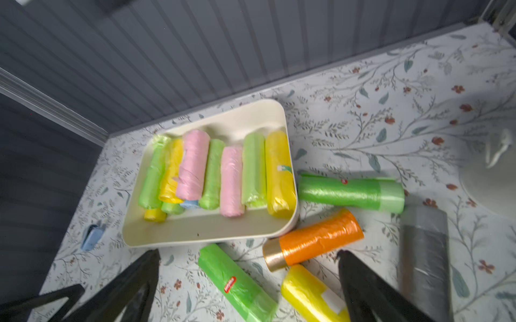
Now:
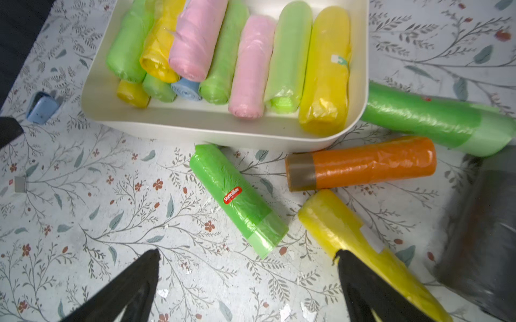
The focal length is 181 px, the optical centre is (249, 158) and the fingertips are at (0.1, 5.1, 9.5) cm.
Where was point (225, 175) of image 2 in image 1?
[223, 268]
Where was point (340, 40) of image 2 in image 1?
[281, 154]
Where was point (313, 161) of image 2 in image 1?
[280, 244]
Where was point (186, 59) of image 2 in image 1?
[187, 193]
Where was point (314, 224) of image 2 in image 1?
[292, 297]
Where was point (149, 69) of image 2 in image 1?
[164, 200]
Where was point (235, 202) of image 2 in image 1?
[232, 290]
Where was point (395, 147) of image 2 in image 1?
[330, 222]
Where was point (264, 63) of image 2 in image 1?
[238, 177]
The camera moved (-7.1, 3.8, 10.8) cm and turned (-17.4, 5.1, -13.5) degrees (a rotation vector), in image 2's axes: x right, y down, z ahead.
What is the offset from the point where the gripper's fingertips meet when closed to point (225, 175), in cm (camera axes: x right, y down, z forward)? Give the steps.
In image 1: (223, 268)
Lens distortion: small
Without the rotation = (223, 268) rotated by (17.4, -5.1, 13.5) degrees = (194, 195)
Parallax in x = 194 - 225 = -31 px
Pixels from centre = 194 - 249 = -55 px
Depth = (focal length * move right - pixels from centre * move ahead) / parallax = (181 * (-7.1) - (-55) * 10.8) / (-31) = (-1285.1 - (-594)) / (-31) = -691.1 / (-31) = 22.3 cm
Right of the camera = (x - centre x) * depth / focal length = (225 - 249) * 22.3 / 181 = -3.0 cm
Down from the camera = (y - centre y) * depth / focal length = (175 - 158) * 22.3 / 181 = 2.1 cm
Offset = (right, down, depth) - fingertips = (-3.0, 2.1, 22.3) - (0.1, 5.1, 9.5) = (-3.1, -3.0, 12.8) cm
If I closed now, would that point be between the fingertips? no
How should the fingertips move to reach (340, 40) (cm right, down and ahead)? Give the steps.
In image 1: (281, 154)
Lens distortion: small
Without the rotation = (281, 154) rotated by (17.4, -5.1, 13.5) degrees = (272, 104)
Parallax in x = 272 - 340 = -68 px
Pixels from centre = 272 - 249 = 23 px
Depth = (focal length * move right - pixels from centre * move ahead) / parallax = (181 * (-7.1) - 23 * 10.8) / (-68) = (-1285.1 - 248.4) / (-68) = -1533.5 / (-68) = 22.6 cm
Right of the camera ~ 11.4 cm
Down from the camera ~ -13.7 cm
Offset = (right, down, depth) - fingertips = (11.4, -13.7, 22.6) - (0.1, 5.1, 9.5) = (11.3, -18.8, 13.1) cm
If I closed now, would that point be between the fingertips? no
